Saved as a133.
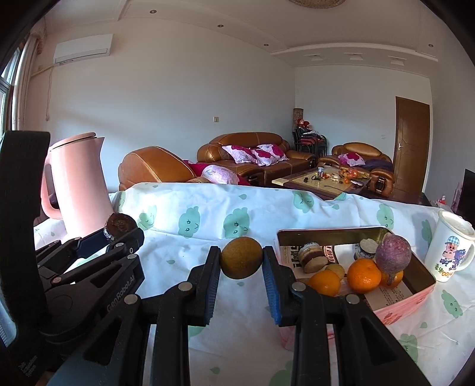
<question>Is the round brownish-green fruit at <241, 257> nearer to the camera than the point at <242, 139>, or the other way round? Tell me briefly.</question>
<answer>I'd say the round brownish-green fruit at <241, 257>.</answer>
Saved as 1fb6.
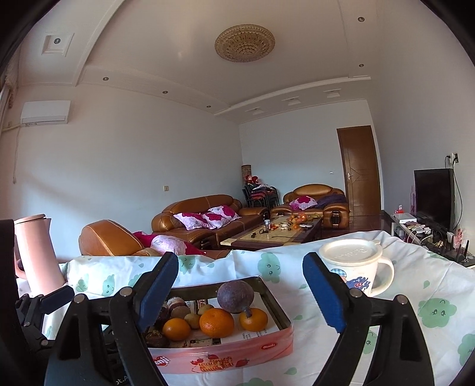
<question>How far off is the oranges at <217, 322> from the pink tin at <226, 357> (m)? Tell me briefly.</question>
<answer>I'd say 0.06 m.</answer>
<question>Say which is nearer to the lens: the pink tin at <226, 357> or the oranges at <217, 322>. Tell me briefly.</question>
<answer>the pink tin</answer>
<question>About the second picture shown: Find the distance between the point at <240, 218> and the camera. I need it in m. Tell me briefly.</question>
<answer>The depth is 3.24 m.</answer>
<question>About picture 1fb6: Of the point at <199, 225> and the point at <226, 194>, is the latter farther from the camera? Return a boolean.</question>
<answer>true</answer>
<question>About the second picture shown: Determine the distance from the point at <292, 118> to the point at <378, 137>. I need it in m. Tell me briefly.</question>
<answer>The distance is about 2.20 m.</answer>
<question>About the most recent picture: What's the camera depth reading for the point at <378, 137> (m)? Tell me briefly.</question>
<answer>Around 3.00 m.</answer>
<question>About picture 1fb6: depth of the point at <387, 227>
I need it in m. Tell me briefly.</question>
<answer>Close to 2.52 m.</answer>
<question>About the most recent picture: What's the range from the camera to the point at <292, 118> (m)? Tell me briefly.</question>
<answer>It's roughly 4.11 m from the lens.</answer>
